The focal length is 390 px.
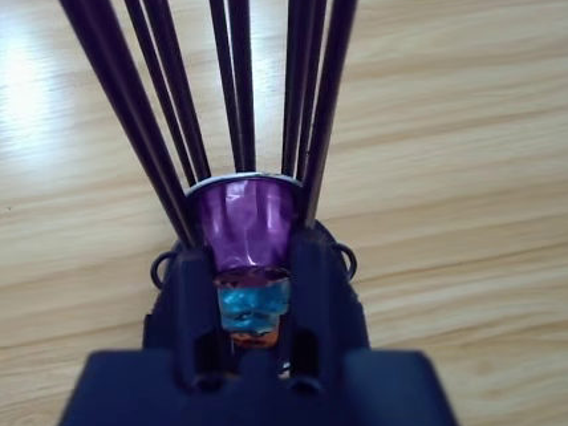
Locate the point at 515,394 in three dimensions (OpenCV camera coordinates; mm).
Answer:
(127, 100, 215)

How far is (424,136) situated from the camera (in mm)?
293

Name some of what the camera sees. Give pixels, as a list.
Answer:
- blue capsule (251, 300)
- purple capsule (244, 219)

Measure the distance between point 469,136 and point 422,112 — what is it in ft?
0.119

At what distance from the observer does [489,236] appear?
0.847 feet

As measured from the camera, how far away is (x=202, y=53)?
0.324 m

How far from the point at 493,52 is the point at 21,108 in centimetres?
36.3

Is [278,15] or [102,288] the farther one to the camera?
[278,15]

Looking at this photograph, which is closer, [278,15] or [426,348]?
[426,348]

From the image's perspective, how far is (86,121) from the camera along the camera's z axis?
0.291m

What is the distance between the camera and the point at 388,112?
302 millimetres

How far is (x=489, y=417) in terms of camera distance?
209mm

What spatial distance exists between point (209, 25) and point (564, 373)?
34.7 centimetres

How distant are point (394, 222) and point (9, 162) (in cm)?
26.9

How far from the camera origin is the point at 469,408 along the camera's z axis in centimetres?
21.0

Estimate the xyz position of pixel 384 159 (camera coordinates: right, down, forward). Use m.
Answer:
(0.068, -0.036, 0.283)

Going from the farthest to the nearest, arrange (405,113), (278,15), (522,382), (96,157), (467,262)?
(278,15), (405,113), (96,157), (467,262), (522,382)

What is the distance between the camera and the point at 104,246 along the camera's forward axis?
0.245 m
